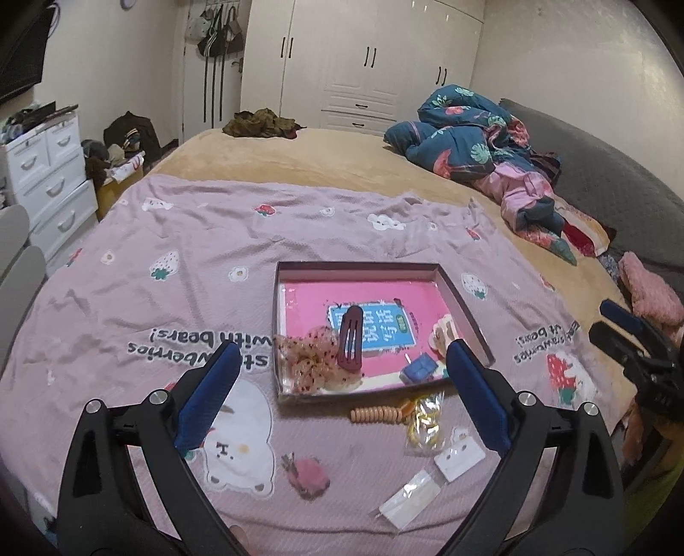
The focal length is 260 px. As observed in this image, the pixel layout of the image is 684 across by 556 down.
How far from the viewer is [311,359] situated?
0.308 metres

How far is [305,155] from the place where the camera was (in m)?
1.018

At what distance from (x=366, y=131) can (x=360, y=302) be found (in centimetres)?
252.3

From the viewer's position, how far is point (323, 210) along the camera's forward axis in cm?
61.0

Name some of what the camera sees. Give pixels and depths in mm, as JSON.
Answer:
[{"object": "dark red hair clip", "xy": [351, 342], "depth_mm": 355}, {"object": "pink fuzzy ornament", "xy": [309, 471], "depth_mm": 201}, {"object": "small blue box", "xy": [417, 369], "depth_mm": 315}, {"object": "speckled scrunchie", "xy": [308, 364], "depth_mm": 295}, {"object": "pink strawberry-print blanket", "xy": [214, 240], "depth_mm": 467}, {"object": "shallow cardboard tray", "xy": [359, 268], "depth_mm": 456}]

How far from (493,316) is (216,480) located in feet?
1.653

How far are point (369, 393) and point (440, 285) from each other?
27.8 centimetres

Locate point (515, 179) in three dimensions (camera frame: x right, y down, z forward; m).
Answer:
(0.707, -0.378, 0.854)

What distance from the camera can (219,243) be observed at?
0.464 m

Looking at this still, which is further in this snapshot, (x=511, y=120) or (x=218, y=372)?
(x=511, y=120)

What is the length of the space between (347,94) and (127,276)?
2543mm

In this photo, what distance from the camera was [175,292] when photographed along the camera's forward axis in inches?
14.06

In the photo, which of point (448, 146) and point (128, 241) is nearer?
point (128, 241)

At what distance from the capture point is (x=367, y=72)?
2009 millimetres

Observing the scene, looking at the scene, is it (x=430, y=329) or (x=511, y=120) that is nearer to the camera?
(x=430, y=329)

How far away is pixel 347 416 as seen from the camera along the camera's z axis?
279mm

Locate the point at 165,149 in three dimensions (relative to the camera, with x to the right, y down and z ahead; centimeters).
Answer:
(-207.3, -144.8, 233.5)

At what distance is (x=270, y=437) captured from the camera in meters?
0.242
